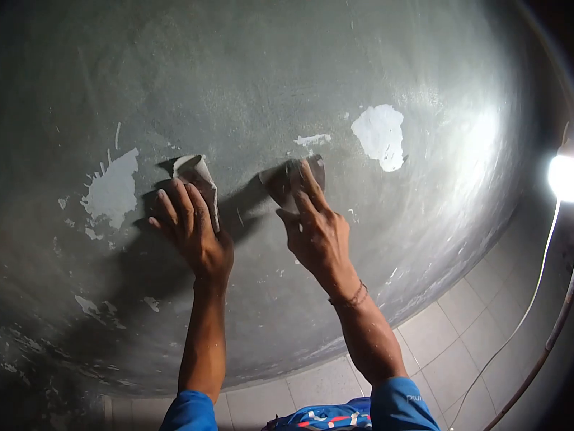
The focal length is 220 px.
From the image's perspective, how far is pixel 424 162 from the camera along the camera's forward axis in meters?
0.412

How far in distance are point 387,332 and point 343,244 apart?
16.2cm

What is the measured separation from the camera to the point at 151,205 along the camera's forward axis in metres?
0.261

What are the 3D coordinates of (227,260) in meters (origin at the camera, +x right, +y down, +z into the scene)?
(-0.082, 0.062, 0.296)

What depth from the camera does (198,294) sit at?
0.979 feet

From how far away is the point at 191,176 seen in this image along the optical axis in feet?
0.860

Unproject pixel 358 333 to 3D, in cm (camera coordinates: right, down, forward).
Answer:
(10.7, 16.4, 27.1)

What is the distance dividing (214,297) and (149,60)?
1.064ft

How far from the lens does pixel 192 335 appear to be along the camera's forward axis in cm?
28.9

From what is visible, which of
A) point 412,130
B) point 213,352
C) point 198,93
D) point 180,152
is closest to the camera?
point 198,93

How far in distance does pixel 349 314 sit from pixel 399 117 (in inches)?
12.78

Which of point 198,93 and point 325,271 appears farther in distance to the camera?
point 325,271

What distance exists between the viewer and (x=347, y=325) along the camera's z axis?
0.912 feet

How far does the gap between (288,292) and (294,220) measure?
0.873 feet

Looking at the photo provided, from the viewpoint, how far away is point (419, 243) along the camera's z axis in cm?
61.9

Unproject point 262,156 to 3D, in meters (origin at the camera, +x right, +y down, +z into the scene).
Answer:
(-0.032, -0.079, 0.287)

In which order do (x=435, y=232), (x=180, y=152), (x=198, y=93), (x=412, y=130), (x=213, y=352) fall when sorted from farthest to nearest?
1. (x=435, y=232)
2. (x=412, y=130)
3. (x=213, y=352)
4. (x=180, y=152)
5. (x=198, y=93)

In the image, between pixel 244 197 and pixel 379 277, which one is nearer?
pixel 244 197

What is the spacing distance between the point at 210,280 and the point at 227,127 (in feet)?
0.678

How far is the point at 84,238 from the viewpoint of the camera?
0.243m

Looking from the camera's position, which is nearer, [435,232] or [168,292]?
[168,292]

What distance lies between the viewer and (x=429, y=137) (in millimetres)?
374

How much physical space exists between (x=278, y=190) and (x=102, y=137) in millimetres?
244
